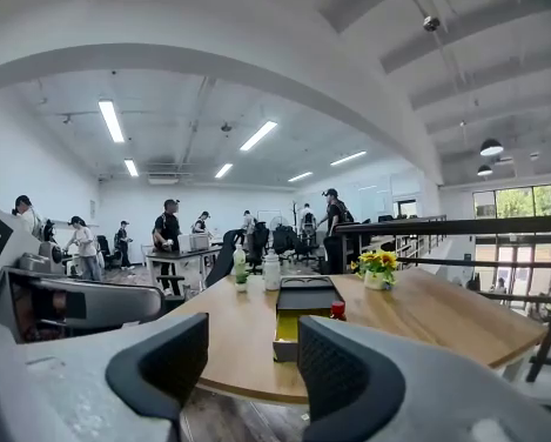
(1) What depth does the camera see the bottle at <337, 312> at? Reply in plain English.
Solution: From the viewpoint of this photo, the bottle at <337, 312> is 0.39 m away.
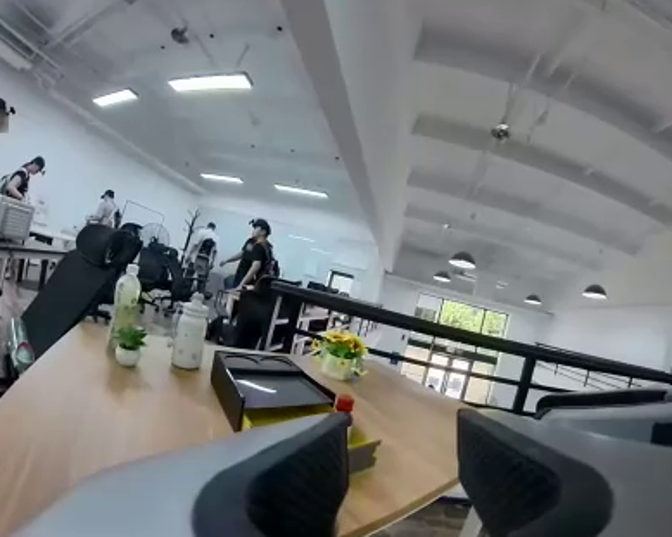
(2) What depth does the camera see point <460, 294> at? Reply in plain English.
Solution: From the viewpoint of this photo, point <460, 294> is 5.60 m away.
